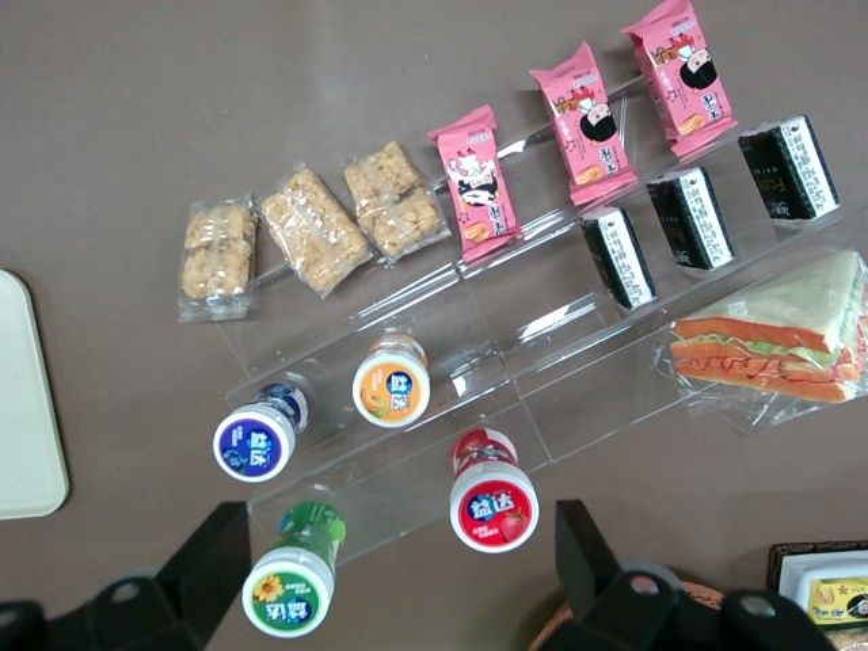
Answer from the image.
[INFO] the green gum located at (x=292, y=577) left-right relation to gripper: Left
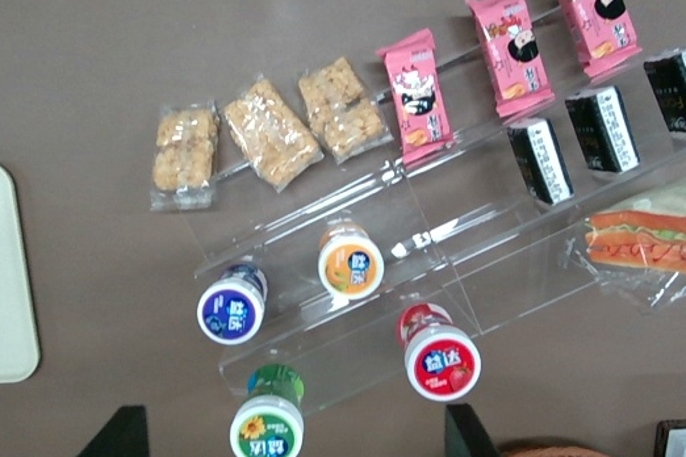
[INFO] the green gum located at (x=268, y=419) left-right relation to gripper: Left
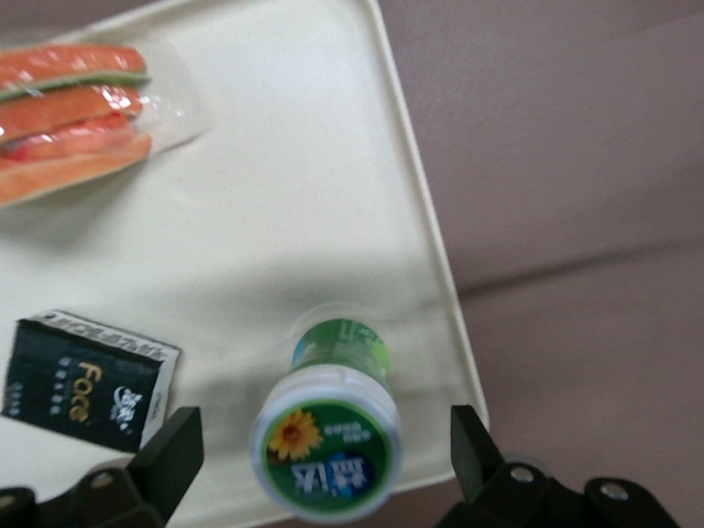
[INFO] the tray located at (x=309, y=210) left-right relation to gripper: Left
